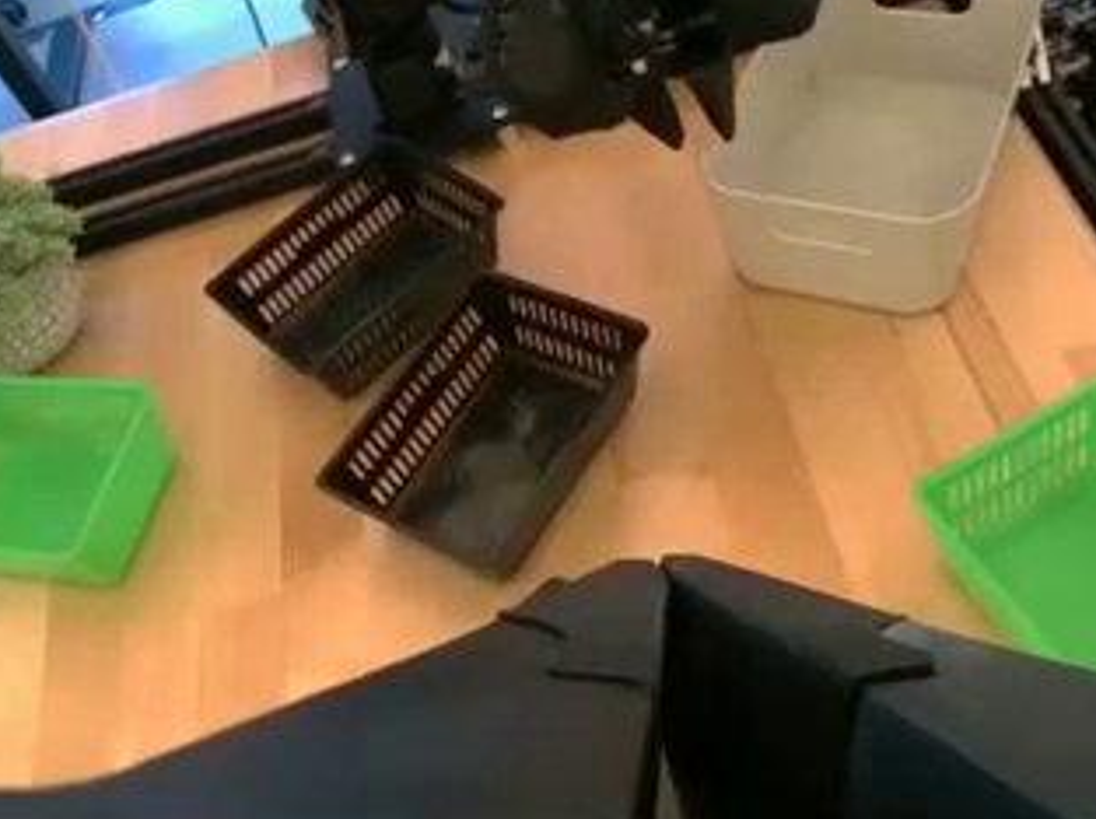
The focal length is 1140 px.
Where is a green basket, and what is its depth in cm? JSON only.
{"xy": [26, 477], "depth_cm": 70.7}
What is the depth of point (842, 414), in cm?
61.1
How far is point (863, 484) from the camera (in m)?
0.583
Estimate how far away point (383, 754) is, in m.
0.051
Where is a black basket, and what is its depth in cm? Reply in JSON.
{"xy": [460, 460], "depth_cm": 64.1}
